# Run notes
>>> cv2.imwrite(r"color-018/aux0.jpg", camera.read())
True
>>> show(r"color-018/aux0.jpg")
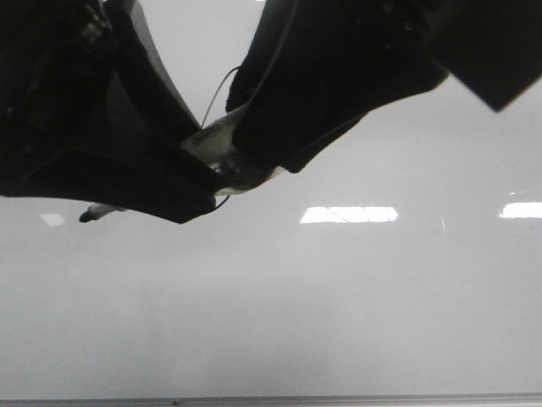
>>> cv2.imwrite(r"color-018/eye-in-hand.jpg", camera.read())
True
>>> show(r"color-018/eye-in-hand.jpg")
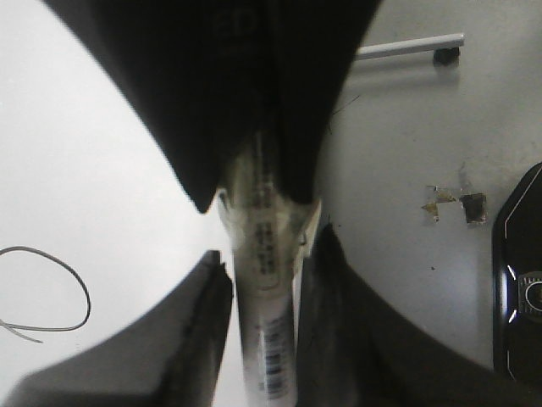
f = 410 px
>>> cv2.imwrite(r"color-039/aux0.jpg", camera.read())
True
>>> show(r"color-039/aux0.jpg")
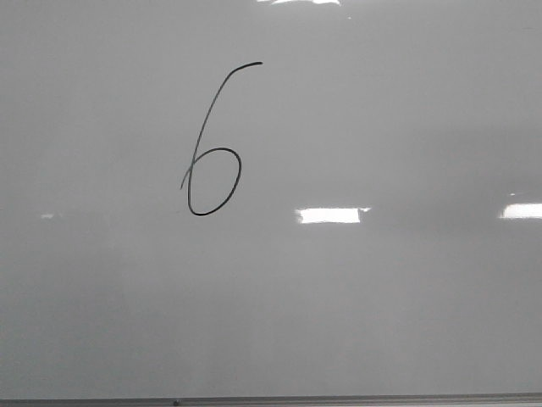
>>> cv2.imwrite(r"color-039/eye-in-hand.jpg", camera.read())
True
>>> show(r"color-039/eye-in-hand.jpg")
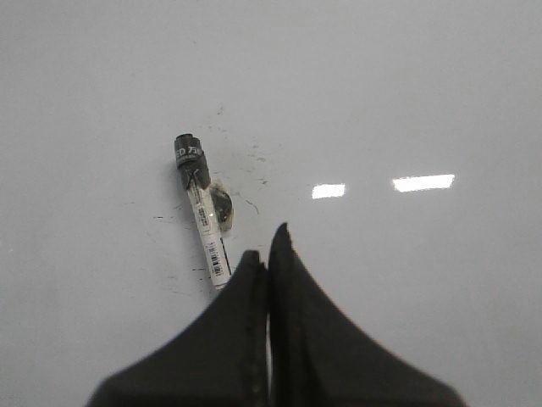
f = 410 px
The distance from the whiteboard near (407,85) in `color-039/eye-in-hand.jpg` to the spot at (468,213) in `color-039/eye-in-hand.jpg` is 4 in.
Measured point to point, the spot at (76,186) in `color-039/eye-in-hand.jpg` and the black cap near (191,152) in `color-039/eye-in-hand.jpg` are 4 in apart.
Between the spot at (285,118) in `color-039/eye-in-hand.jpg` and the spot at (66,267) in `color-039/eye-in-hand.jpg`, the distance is 8 in.
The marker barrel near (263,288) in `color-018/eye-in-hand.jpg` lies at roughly 4 in from the camera.
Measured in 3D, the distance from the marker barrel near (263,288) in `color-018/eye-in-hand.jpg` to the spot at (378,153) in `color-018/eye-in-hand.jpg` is 42 in.
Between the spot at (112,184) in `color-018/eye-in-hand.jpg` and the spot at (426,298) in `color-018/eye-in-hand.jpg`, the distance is 34 in.
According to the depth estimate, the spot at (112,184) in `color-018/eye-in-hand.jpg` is 12 in from the camera.
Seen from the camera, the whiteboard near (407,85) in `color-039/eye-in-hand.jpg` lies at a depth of 13 in.
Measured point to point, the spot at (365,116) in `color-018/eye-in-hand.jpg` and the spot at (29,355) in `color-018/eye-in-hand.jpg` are 41 in apart.
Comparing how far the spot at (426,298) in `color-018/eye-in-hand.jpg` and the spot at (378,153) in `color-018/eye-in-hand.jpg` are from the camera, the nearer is the spot at (426,298) in `color-018/eye-in-hand.jpg`.
